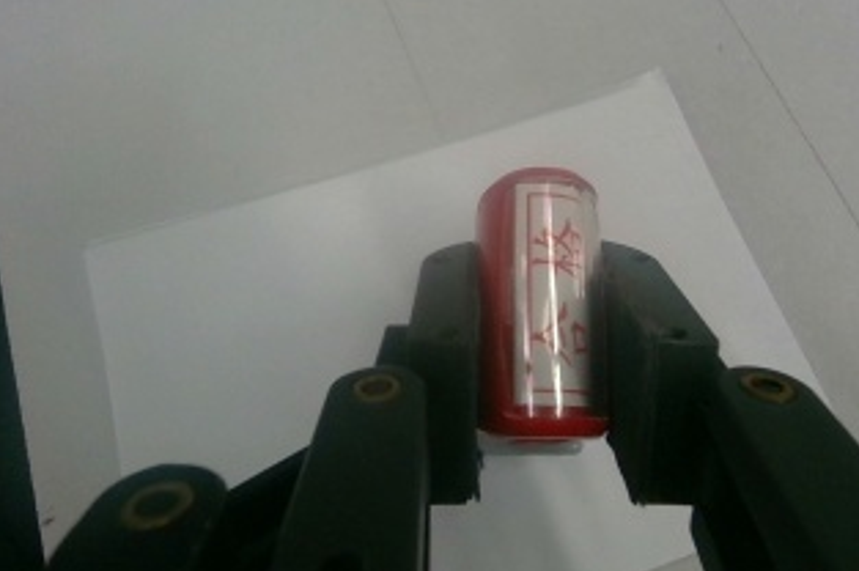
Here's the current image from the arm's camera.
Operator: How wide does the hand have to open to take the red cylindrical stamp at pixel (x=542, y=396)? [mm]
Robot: About 16 mm across.
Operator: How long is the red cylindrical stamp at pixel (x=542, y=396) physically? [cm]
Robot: Roughly 4.1 cm.
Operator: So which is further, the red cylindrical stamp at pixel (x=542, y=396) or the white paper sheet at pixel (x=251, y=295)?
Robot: The white paper sheet sits farther back.
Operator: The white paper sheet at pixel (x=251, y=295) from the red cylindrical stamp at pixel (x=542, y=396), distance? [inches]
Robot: Looks like 3.2 in.
